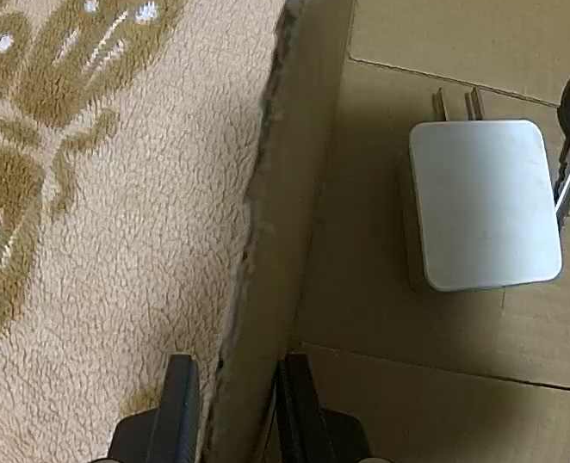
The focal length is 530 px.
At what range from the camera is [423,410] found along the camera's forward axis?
16.0cm

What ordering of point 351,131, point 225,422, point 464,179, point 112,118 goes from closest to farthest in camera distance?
point 225,422
point 464,179
point 351,131
point 112,118

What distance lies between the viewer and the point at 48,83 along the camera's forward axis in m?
0.222

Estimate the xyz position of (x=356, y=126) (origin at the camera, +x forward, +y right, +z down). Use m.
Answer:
(0.181, 0.025, -0.036)

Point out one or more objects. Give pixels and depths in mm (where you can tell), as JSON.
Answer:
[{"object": "white charger", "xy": [485, 201], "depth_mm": 150}, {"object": "cardboard box", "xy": [296, 85]}]

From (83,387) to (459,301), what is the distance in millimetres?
136

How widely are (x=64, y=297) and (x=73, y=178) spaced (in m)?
0.049

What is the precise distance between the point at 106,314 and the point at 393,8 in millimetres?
158

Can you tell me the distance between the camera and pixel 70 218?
200mm

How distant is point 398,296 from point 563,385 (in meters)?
0.067

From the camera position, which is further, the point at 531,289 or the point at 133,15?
the point at 133,15

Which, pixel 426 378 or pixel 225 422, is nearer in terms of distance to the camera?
pixel 225 422

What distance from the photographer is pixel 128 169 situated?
20.1 centimetres

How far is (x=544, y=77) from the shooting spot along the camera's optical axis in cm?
18.0

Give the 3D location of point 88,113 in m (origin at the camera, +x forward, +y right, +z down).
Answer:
(0.213, -0.083, -0.051)

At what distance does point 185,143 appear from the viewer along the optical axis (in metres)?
0.200

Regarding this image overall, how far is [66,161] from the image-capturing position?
20.8 cm

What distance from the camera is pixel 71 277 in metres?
0.193
